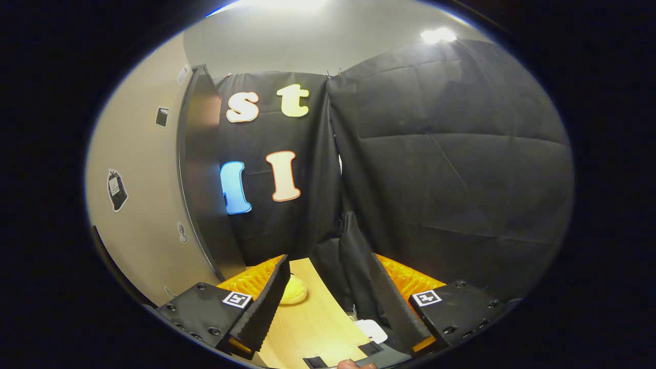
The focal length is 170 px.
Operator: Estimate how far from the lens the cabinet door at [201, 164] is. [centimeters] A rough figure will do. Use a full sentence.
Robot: The range from the camera to the cabinet door at [201, 164] is 34cm.
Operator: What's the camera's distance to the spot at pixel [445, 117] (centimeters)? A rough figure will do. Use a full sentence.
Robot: The distance from the camera to the spot at pixel [445, 117] is 41cm.
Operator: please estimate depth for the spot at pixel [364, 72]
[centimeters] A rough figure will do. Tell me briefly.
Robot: The camera depth at the spot at pixel [364, 72] is 68cm.
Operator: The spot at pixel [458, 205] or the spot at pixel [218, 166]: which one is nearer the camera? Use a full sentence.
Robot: From the camera's viewpoint, the closer of the spot at pixel [458, 205] and the spot at pixel [218, 166] is the spot at pixel [458, 205].
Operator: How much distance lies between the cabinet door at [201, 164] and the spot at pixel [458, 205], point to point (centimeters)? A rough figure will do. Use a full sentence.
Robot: The Euclidean distance from the cabinet door at [201, 164] to the spot at pixel [458, 205] measures 78cm.
